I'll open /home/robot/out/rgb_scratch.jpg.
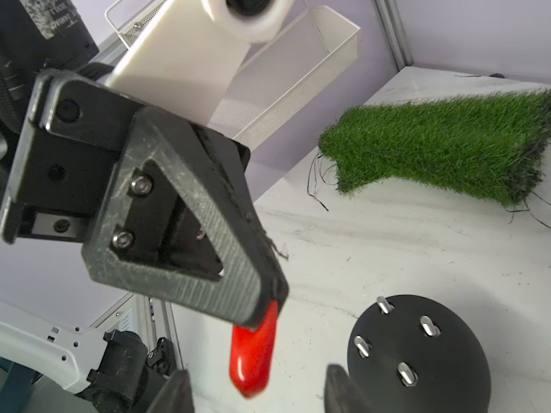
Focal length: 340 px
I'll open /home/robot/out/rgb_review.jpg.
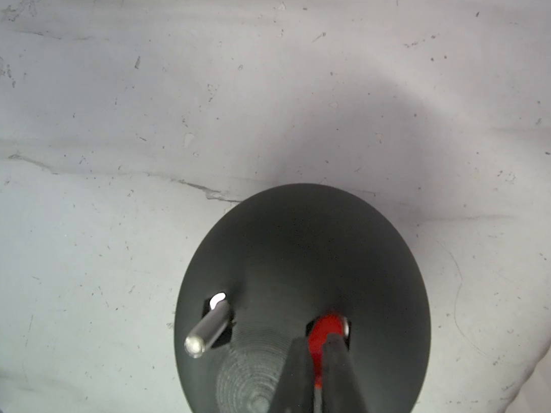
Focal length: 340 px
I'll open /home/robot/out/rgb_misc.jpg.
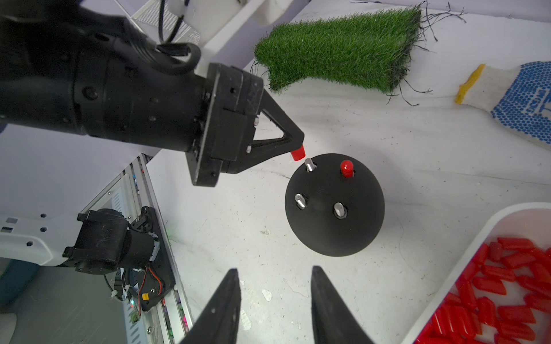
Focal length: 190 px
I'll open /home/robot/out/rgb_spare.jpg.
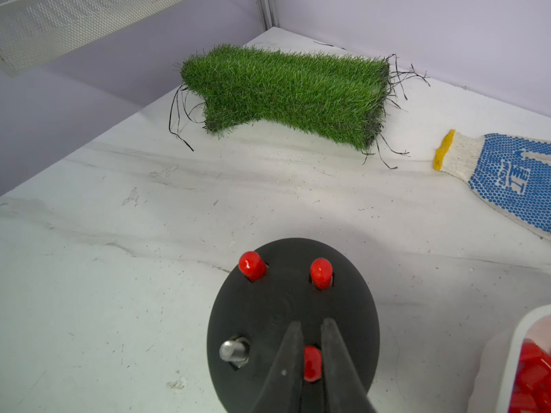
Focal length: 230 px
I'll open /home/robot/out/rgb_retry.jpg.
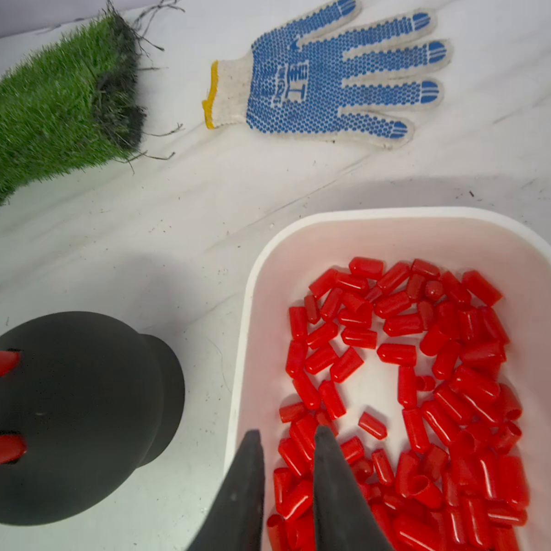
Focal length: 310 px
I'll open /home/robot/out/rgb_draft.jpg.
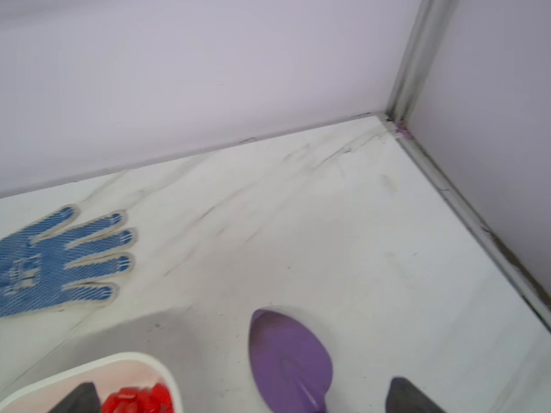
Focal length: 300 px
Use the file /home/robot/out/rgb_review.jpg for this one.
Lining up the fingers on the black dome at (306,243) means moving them 0.3 centimetres left and 0.6 centimetres up.
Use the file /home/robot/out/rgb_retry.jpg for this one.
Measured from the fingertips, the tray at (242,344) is 8.6 centimetres away.
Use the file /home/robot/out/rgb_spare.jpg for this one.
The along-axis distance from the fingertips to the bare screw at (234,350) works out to 0.6 centimetres.
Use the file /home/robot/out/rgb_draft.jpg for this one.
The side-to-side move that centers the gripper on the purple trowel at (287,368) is 4.2 centimetres right.
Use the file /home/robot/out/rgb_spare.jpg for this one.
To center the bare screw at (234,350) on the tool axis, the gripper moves 3.7 centimetres left and 2.0 centimetres down.
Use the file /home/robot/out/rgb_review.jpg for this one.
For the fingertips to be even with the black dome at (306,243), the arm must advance 3.8 centimetres.
